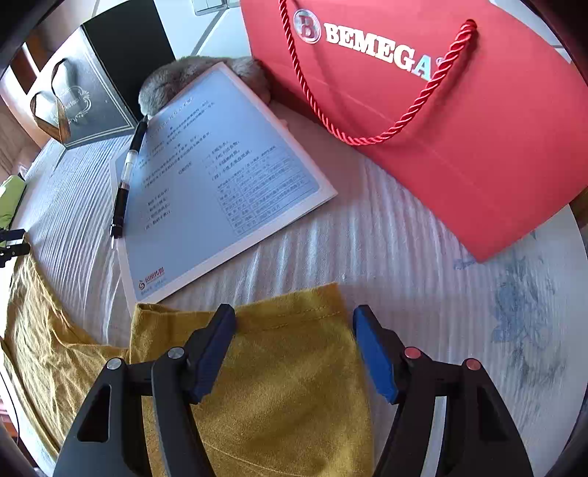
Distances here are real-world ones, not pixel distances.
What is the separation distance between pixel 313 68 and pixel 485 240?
0.547 feet

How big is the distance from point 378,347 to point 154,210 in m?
0.18

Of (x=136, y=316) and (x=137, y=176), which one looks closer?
(x=136, y=316)

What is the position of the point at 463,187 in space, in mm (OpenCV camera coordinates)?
(101, -36, 101)

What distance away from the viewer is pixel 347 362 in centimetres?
10.8

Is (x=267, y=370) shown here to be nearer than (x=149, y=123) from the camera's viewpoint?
Yes

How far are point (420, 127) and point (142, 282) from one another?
204 millimetres

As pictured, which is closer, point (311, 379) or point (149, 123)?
point (311, 379)

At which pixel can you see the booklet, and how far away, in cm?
(221, 184), 15.1 cm

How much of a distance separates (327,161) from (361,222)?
2.23 inches

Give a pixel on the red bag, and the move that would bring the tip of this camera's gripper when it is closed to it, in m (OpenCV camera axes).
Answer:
(441,110), offset (0.074, -0.106, -0.050)

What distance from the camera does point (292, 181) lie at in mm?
145

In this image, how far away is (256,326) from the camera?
0.12m

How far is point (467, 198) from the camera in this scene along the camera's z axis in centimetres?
10.4

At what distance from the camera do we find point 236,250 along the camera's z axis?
0.14 metres

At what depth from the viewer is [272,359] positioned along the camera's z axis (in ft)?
0.36

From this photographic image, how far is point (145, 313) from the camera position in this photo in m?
0.11

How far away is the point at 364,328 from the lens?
0.10 metres

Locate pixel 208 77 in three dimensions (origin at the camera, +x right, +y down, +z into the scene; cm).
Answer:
(-8.2, -16.7, 16.2)
